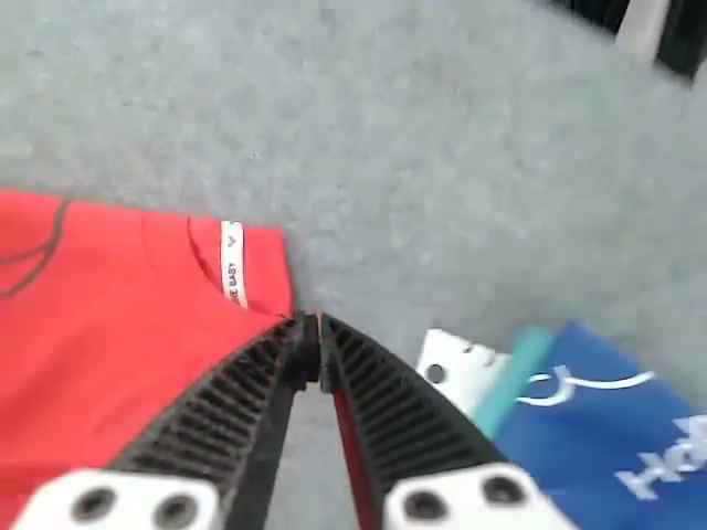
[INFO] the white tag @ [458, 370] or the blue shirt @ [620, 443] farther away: the white tag
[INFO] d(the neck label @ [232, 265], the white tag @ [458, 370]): 13 cm
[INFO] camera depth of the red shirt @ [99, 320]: 24 cm
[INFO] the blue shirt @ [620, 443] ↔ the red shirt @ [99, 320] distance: 24 cm
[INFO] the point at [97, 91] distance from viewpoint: 26 cm
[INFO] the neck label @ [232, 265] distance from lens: 25 cm
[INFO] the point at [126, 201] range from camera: 26 cm
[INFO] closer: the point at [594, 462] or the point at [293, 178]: the point at [594, 462]
